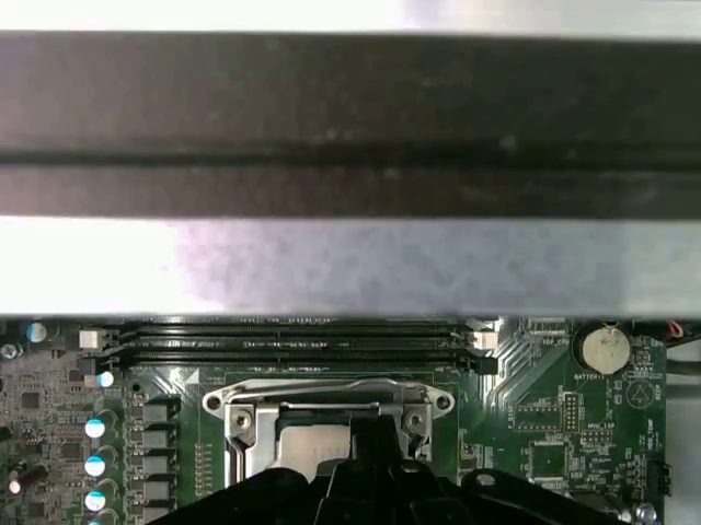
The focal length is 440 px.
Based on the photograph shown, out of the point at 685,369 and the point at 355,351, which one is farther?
the point at 685,369

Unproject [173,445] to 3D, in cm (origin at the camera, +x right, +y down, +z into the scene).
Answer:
(-7.1, 7.3, 17.5)

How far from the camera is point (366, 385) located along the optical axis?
0.577 ft

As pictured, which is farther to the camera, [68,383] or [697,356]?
[697,356]

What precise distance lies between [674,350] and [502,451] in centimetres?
9.6

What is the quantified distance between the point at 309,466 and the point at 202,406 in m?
0.050

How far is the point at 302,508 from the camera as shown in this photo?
4.05 inches

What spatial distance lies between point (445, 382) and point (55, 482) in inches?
6.50

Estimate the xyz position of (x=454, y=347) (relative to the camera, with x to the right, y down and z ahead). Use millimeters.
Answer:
(43, 33, 177)

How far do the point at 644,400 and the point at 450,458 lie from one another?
3.39 inches

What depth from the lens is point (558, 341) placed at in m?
0.181

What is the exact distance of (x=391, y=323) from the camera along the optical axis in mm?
175

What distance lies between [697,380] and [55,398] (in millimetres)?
281

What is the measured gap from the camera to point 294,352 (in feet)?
0.578

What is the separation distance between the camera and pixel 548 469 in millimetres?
181

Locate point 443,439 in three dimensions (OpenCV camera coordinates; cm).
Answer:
(3.9, 7.2, 18.0)

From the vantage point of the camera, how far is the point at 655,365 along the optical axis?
7.18 inches

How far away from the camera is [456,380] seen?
18.0 centimetres

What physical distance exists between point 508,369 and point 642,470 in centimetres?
7.3

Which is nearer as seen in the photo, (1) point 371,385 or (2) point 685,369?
(1) point 371,385

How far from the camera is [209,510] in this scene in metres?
0.090
